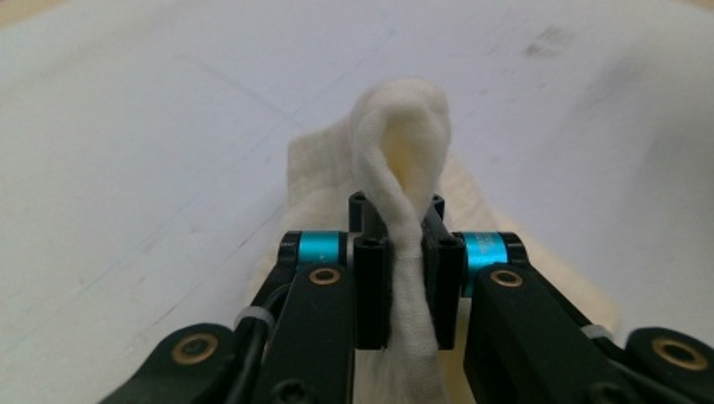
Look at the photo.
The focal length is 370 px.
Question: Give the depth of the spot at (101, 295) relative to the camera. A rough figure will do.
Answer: 15 cm

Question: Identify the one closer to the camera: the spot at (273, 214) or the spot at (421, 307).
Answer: the spot at (421, 307)

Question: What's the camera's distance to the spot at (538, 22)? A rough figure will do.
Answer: 29 cm

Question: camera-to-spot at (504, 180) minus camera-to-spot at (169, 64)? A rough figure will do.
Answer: -4 cm

